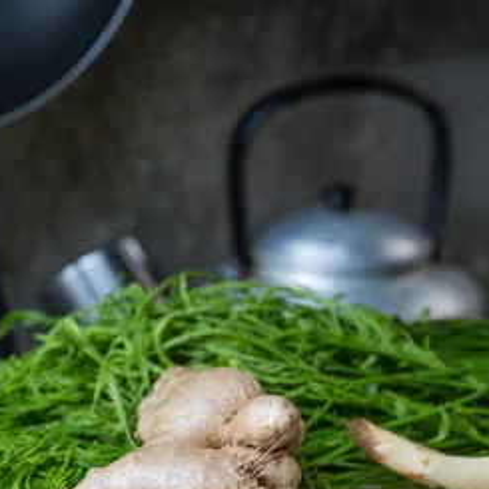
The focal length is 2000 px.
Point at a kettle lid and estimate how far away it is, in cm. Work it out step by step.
Position in the image: (340, 240)
Opposite edges: (254, 242), (432, 238)
Span in pixels = √((432 - 254)² + (242 - 238)²) = 178 px
Actual span ≈ 10.7 cm
Depth = focal length · actual span / span in pixels = 2000 · 10.7 / 178 = 120.2 cm
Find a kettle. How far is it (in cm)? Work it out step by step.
Position in the image: (350, 228)
Opposite edges: (234, 128), (478, 316)
Span in pixels = √((478 - 234)² + (316 - 128)²) = 308 px
Actual span ≈ 18.5 cm
Depth = focal length · actual span / span in pixels = 2000 · 18.5 / 308 = 120.1 cm
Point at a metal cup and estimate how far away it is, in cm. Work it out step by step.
Position in the image: (96, 276)
Opposite edges: (40, 302), (146, 254)
Span in pixels = √((146 - 40)² + (302 - 254)²) = 116 px
Actual span ≈ 6.7 cm
Depth = focal length · actual span / span in pixels = 2000 · 6.7 / 116 = 115.5 cm
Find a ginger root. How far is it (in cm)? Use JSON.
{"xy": [202, 486], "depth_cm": 87.9}
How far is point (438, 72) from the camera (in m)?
1.431
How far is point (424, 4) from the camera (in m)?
1.398
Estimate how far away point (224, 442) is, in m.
0.906
